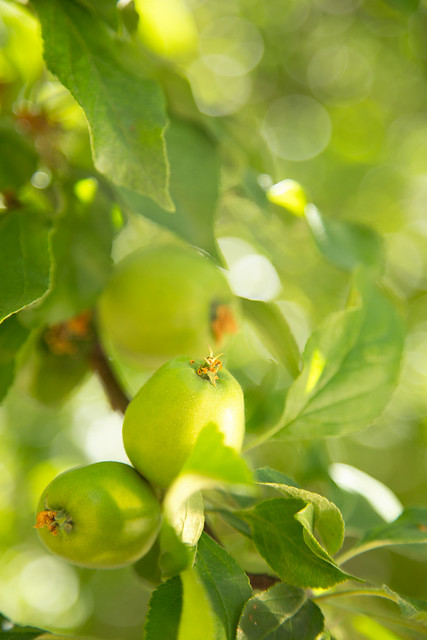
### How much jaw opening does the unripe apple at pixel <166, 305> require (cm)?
About 3.3 cm.

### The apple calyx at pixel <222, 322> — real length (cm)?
It measures roughly 1.2 cm.

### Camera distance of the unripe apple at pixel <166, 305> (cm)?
I'd say 26.3 cm.

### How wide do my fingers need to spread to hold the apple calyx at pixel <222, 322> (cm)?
0.7 cm, roughly.

